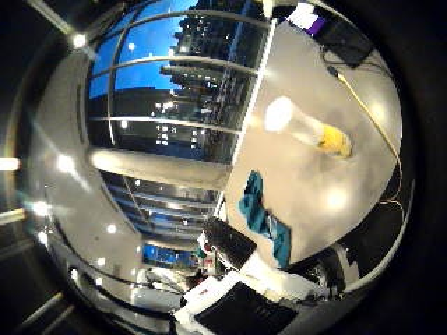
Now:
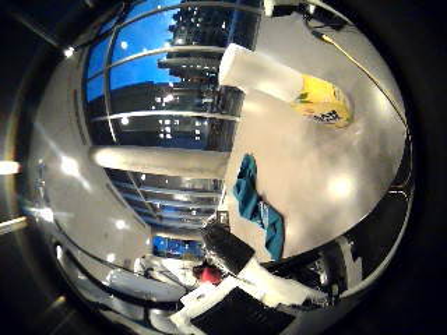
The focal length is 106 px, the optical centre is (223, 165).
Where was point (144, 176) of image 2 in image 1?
[138, 182]
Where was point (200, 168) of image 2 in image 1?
[198, 178]
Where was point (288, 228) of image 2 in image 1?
[294, 239]
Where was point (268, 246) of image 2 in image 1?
[276, 255]
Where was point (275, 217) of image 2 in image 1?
[283, 229]
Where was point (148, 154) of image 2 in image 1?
[147, 160]
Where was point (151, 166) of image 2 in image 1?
[149, 173]
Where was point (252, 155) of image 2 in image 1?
[258, 173]
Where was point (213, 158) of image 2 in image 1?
[212, 170]
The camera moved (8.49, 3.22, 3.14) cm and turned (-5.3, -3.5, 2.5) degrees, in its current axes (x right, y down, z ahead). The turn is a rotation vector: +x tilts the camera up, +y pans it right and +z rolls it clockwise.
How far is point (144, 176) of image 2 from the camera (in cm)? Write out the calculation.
In image 1: (138, 182)
Lens distortion: too large to triangulate
Estimated depth ≈ 329.5 cm
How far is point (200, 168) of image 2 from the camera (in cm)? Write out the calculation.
In image 1: (198, 178)
Lens distortion: small
With the camera's turn undone = (198, 178) rotated by (5.3, 3.5, -2.5) degrees = (205, 169)
Shift in x = 205 - 200 = 5 px, too small to triangulate
Estimated depth ≈ 202.5 cm
